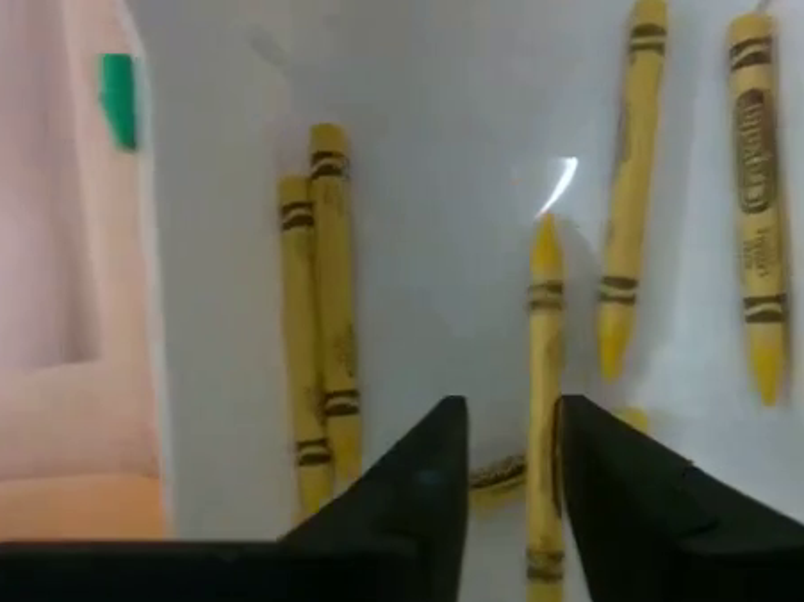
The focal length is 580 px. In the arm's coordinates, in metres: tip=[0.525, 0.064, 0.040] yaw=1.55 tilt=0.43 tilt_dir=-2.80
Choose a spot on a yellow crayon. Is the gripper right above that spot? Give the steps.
Yellow crayon: pixel (749, 34)
Going straight down, the gripper lands at: (529, 408)
Gap right in the image ~ 0.052 m
Gap up in the image ~ 0.088 m
Image right, in the arm's axes = (cos(yaw), sin(yaw)) = (cos(1.55), sin(1.55)) = (0.021, 1.000)
Image up, in the arm's axes = (-sin(yaw), cos(yaw)) = (-1.000, 0.021)
Move = gap right * image right + gap up * image up = 0.052 * (0.021, 1.000) + 0.088 * (-1.000, 0.021) = (-0.087, 0.054) m
New position = tip + move = (0.525, 0.064) + (-0.087, 0.054) = (0.438, 0.118) m
Distance to move = sqrt((-0.087)**2 + 0.054**2) = 0.102 m
Lined up (within 0.02 m)? 0.102 >= 0.02, so no
